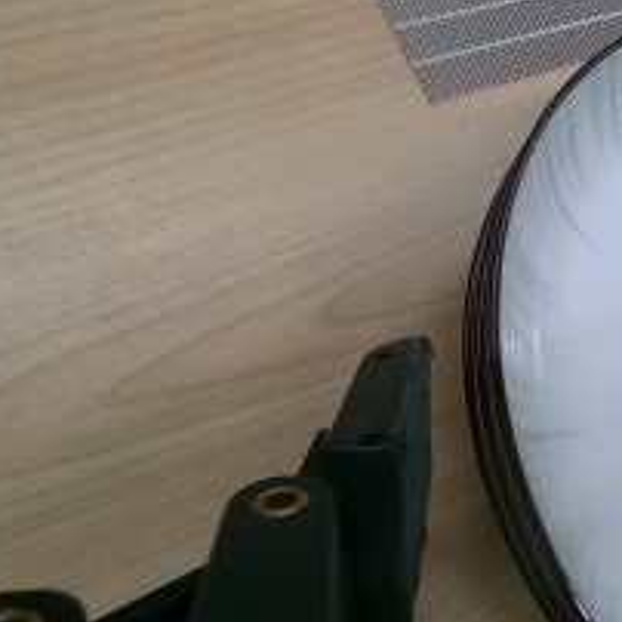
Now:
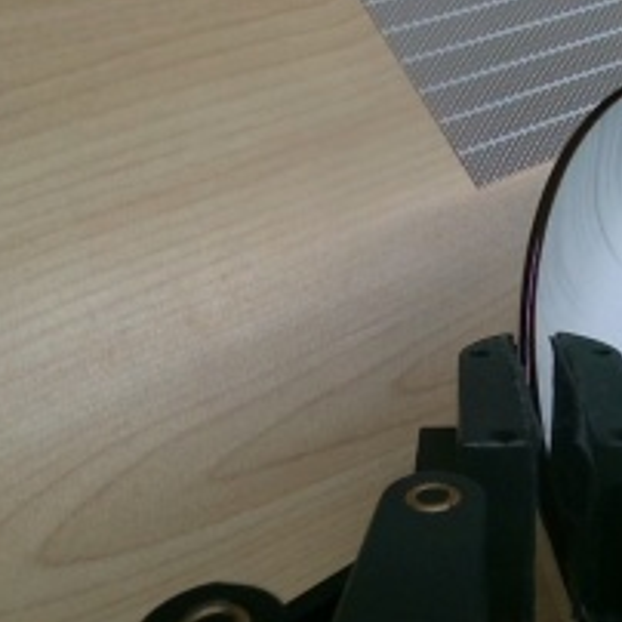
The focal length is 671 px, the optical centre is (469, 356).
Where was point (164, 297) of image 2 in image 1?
[61, 195]
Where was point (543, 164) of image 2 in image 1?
[506, 85]
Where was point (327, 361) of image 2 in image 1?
[247, 282]
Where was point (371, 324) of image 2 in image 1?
[299, 245]
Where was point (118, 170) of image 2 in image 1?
[14, 45]
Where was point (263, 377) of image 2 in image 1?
[171, 294]
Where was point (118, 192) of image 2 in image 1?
[12, 70]
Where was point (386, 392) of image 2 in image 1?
[311, 320]
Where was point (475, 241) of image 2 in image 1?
[424, 163]
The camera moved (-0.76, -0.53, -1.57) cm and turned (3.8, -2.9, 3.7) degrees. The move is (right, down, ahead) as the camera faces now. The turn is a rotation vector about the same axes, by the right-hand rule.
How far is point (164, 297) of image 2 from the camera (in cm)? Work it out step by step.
In image 1: (61, 195)
Lens distortion: small
Corrected for the turn = (61, 195) rotated by (-3.8, 2.9, -3.7) degrees = (103, 270)
Parallax in x = 103 - 164 = -61 px
Pixels from centre = 103 - 469 = -366 px
Depth = (focal length * move right - pixels from centre * move ahead) / parallax = (671 * (-0.76) - (-366) * (-1.57)) / (-61) = (-509.96 - 574.62) / (-61) = -1084.58 / (-61) = 17.8 cm
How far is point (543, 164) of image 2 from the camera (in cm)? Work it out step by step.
In image 1: (506, 85)
Lens distortion: small
Corrected for the turn = (506, 85) rotated by (-3.8, 2.9, -3.7) degrees = (523, 132)
Parallax in y = 132 - 164 = -32 px
Pixels from centre = 132 - 356 = -224 px
Depth = (focal length * move down - pixels from centre * move ahead) / parallax = (671 * (-0.53) - (-224) * (-1.57)) / (-32) = (-355.63 - 351.68) / (-32) = -707.31 / (-32) = 22.1 cm
